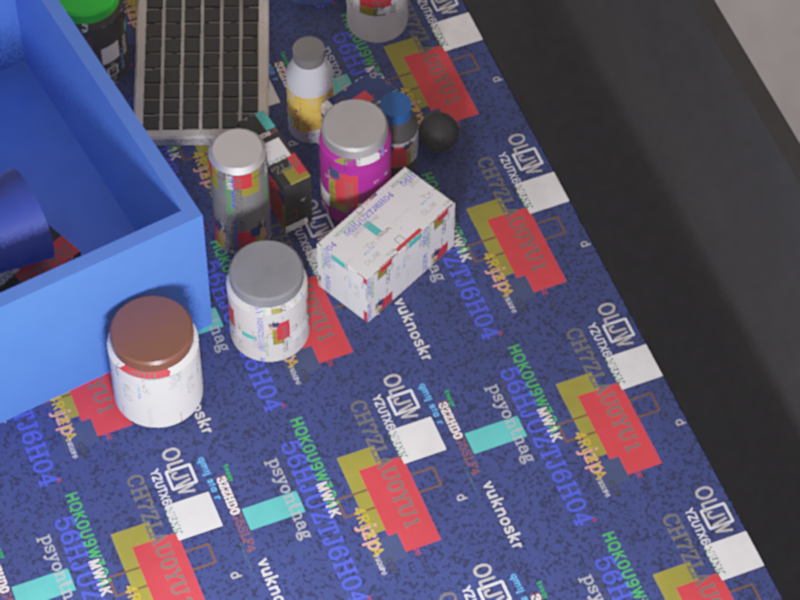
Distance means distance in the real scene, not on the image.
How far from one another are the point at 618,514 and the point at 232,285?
39.9 cm

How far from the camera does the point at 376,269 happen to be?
9.023ft

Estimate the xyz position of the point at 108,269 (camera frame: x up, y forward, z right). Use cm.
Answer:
(2.7, 264.5, -25.5)

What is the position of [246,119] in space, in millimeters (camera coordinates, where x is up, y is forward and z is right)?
(170, 2843, -144)

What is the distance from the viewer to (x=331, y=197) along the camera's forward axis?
9.295 feet

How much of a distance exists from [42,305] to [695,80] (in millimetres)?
650

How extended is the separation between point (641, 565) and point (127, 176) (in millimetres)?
594

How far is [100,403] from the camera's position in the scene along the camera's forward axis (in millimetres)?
2749

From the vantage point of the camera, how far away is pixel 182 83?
294.2 centimetres

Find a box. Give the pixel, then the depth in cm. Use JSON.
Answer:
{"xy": [283, 175], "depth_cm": 280.6}

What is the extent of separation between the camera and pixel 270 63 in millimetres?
2974

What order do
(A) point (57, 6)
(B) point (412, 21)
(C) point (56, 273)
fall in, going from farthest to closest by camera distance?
(B) point (412, 21)
(A) point (57, 6)
(C) point (56, 273)

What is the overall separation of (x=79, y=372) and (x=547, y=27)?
74.5 centimetres

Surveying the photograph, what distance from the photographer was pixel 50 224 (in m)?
2.859

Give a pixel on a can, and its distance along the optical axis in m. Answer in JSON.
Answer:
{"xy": [239, 189], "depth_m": 2.752}

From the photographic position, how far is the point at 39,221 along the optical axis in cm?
267.6

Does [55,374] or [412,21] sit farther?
[412,21]

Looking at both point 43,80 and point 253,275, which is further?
point 43,80

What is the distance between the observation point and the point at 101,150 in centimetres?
284.0
